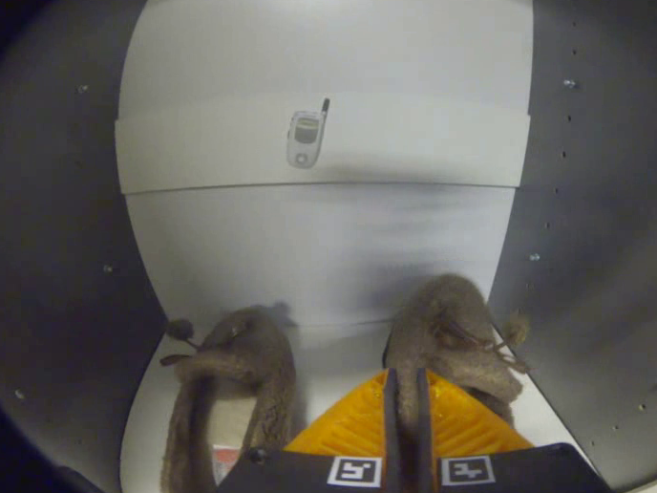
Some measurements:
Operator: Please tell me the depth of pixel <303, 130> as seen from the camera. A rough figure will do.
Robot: 21 centimeters
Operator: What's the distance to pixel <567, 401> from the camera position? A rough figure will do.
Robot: 14 centimeters
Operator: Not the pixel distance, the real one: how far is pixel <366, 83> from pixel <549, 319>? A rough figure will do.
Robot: 23 centimeters
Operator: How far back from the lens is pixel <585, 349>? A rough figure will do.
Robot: 13 centimeters
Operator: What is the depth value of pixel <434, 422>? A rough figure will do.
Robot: 9 centimeters
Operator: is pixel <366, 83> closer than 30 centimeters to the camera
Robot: yes
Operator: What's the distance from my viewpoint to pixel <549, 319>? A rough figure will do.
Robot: 18 centimeters
